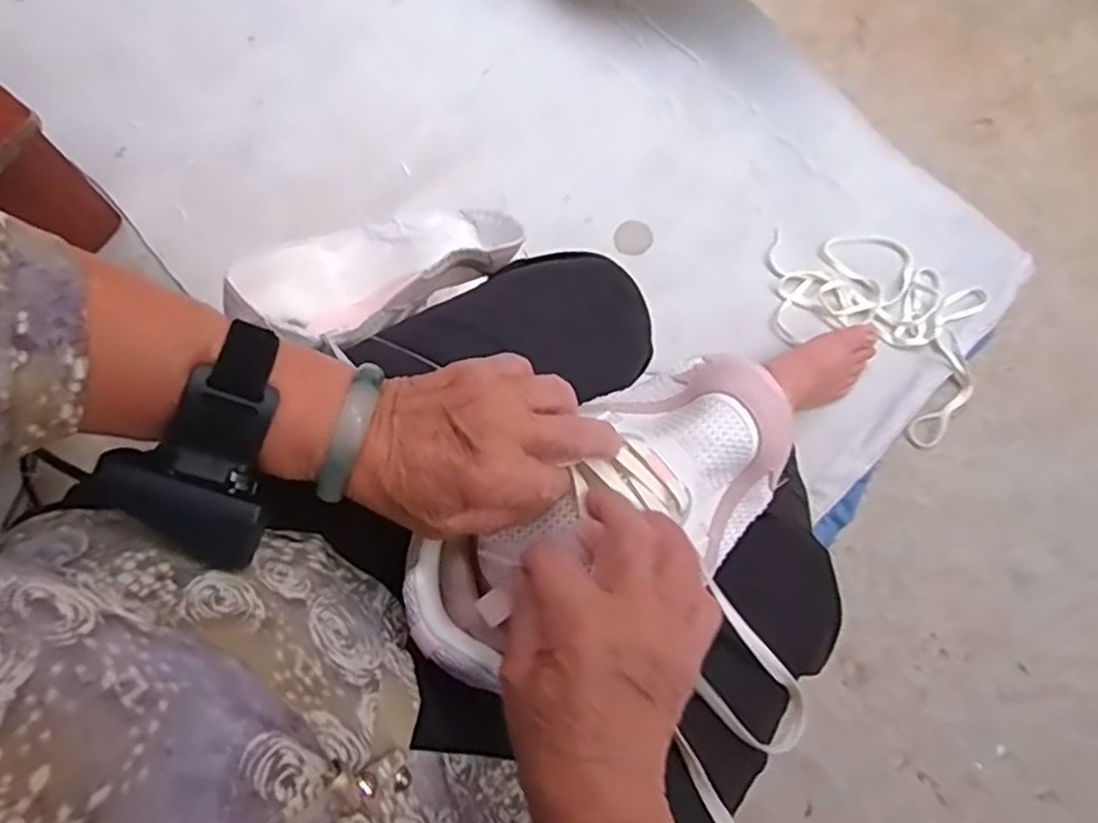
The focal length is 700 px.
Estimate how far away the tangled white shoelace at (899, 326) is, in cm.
83.8
